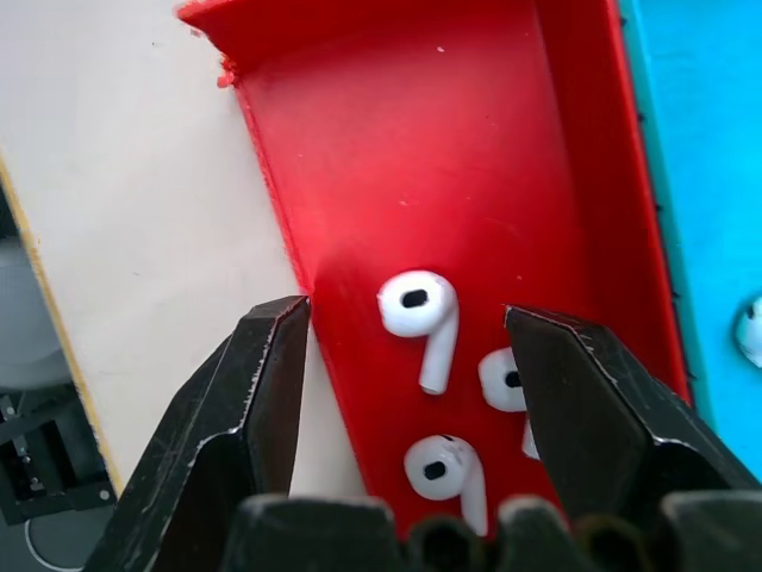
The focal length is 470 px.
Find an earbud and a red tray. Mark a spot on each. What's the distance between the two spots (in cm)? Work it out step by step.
Earbud: pixel (417, 300), depth ≈ 10.2 cm
Red tray: pixel (450, 137), depth ≈ 10.4 cm
Difference in the image plane ≈ 3.7 cm
Depth difference = 10.4 − 10.2 = 0.2 cm
Distance = √(difference in the image plane² + depth difference²) = √(3.7² + 0.2²) = 3.7 cm
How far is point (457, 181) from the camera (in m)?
0.105
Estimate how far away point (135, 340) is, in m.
0.114
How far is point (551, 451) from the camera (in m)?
0.084
